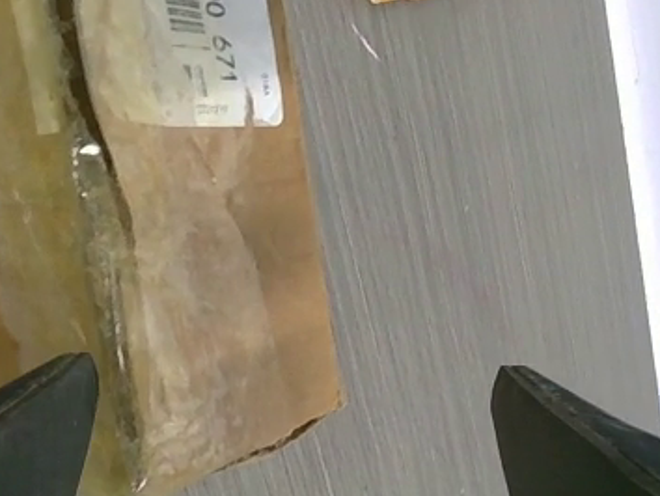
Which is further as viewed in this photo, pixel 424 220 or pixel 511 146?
pixel 511 146

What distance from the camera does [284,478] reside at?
286 mm

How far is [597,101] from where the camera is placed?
22.12 inches

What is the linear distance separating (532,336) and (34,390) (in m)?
0.386

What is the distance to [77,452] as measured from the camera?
134 mm

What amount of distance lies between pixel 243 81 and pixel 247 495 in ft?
0.526

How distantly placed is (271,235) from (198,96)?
0.129ft

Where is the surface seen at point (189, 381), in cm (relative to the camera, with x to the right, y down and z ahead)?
(-3.1, 3.0, 15.9)

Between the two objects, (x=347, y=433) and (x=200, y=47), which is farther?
(x=347, y=433)

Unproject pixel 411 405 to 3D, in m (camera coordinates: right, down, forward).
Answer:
(0.039, 0.077, 0.355)

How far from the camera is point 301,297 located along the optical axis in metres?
0.193

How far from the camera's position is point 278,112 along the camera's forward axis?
194mm

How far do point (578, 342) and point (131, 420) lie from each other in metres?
0.426

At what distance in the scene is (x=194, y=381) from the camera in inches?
6.33

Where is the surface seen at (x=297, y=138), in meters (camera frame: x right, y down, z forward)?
(-0.009, -0.029, 0.199)

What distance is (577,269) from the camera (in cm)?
51.9

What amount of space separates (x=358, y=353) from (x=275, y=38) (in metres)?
0.169

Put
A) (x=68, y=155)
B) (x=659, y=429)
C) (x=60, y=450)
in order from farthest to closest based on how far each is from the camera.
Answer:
(x=659, y=429) → (x=68, y=155) → (x=60, y=450)

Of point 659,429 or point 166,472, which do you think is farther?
point 659,429

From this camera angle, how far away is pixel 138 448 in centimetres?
14.6

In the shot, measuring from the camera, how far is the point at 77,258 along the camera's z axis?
5.85 inches

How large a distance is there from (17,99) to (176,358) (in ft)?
0.210

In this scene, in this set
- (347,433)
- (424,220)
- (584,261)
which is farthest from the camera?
(584,261)
